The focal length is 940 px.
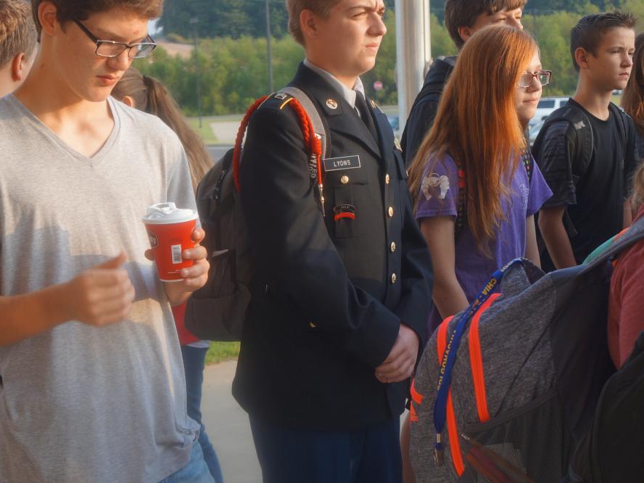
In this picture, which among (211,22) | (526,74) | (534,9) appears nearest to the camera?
(526,74)

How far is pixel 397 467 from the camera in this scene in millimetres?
2610

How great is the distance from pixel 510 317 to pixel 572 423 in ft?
0.78

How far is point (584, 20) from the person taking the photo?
456 centimetres

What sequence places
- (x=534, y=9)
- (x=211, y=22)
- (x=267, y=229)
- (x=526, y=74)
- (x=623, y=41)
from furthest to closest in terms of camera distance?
(x=211, y=22), (x=534, y=9), (x=623, y=41), (x=526, y=74), (x=267, y=229)

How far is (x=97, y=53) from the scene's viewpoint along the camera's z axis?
174 cm

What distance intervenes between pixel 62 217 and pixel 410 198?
1335 millimetres

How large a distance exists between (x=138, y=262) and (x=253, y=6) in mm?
16904

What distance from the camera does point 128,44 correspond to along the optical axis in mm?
1779

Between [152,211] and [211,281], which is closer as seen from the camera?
[152,211]

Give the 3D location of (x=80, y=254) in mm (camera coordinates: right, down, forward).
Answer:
(-457, 25, 1748)

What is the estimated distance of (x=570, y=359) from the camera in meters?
1.82

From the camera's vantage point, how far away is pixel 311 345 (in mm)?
2435

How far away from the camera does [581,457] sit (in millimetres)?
1557

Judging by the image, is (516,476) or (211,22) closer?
(516,476)

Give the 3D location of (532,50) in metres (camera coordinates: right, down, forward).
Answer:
(0.68, -0.62, 3.13)

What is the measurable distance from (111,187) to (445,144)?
1.52 metres

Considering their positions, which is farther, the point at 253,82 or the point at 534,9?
the point at 253,82

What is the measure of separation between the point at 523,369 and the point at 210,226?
38.8 inches

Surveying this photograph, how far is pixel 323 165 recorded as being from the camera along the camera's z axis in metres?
2.44

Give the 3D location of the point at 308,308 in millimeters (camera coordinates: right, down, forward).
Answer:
(-35, 166, 2339)

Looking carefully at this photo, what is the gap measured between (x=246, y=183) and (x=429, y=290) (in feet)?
2.14

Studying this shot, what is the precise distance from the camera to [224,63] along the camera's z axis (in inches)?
834
